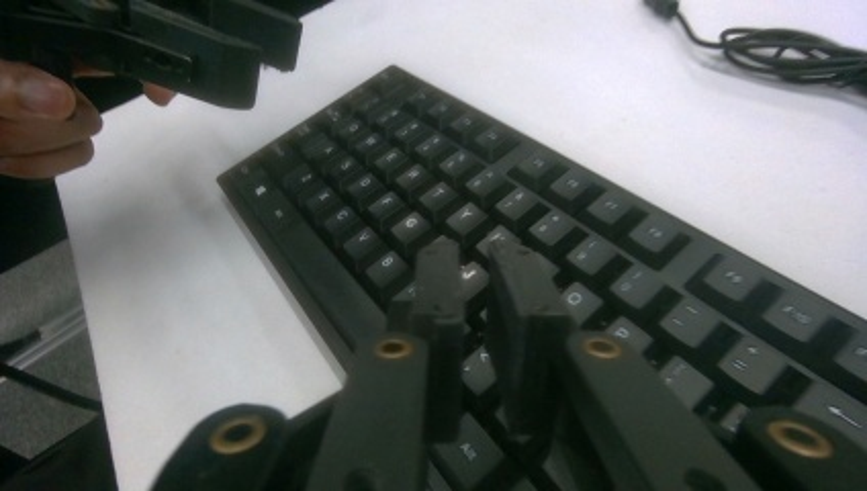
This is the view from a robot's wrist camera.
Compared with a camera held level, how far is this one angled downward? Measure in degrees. About 50 degrees.
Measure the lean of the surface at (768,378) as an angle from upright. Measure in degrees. About 89 degrees.
